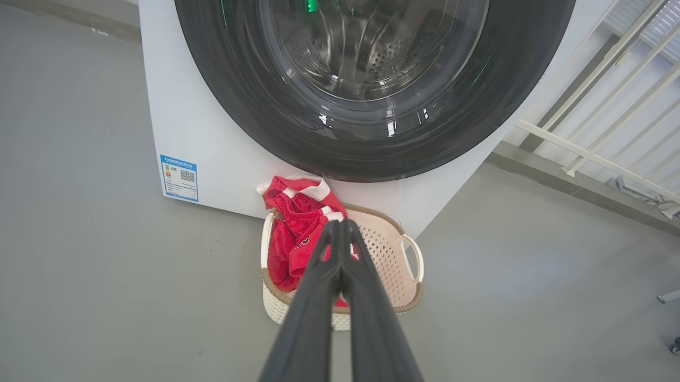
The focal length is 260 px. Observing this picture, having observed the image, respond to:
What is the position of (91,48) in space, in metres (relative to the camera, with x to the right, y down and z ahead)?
(-0.890, -0.488, 0.862)

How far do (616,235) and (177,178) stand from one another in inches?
69.47

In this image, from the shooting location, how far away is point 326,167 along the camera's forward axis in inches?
17.18

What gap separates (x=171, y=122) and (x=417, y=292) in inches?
20.36

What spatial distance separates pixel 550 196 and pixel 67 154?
1.787 meters

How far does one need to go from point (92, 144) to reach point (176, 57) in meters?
0.445

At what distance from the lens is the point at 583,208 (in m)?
1.237

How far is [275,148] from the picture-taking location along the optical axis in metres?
0.418

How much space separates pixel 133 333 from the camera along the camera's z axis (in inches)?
14.83

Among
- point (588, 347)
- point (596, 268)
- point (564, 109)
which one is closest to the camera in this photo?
point (588, 347)

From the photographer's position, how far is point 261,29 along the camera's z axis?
1.143ft

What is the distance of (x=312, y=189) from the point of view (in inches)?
17.87

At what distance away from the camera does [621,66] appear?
3.602 ft

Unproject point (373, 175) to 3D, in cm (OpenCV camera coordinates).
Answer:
(5.7, -1.6, 44.5)

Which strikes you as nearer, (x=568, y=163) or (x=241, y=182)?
(x=241, y=182)

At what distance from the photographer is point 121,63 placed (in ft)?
2.832

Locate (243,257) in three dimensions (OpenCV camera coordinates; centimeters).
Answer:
(-20.0, 15.2, 52.8)

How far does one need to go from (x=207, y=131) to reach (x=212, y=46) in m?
0.158

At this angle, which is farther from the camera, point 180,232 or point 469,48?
point 180,232

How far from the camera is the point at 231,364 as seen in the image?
0.391 meters

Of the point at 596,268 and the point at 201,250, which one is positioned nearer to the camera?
the point at 201,250

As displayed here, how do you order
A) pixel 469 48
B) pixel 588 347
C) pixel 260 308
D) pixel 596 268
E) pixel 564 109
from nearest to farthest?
pixel 469 48, pixel 260 308, pixel 588 347, pixel 596 268, pixel 564 109

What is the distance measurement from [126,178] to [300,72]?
1.582 feet
